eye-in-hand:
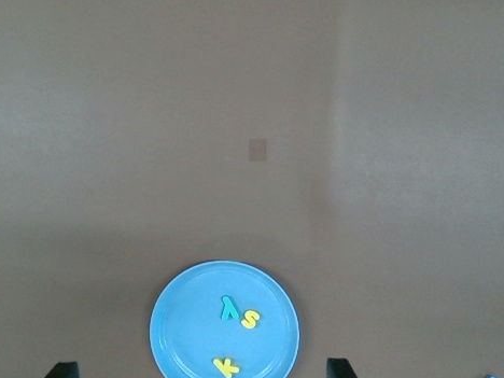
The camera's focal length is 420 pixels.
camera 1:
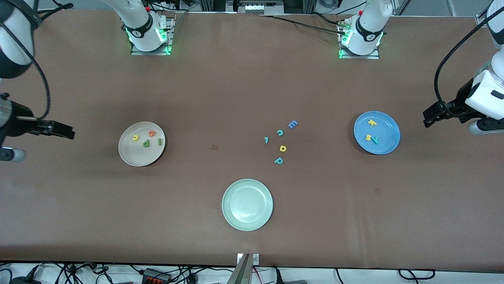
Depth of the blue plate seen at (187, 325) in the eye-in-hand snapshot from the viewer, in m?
0.555 metres
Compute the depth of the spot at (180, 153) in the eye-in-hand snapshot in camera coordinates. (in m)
0.560 metres
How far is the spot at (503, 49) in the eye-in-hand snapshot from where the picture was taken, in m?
0.555 metres
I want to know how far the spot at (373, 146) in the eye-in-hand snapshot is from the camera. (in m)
0.558 metres
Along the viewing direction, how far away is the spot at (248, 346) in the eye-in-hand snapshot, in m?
0.554 metres
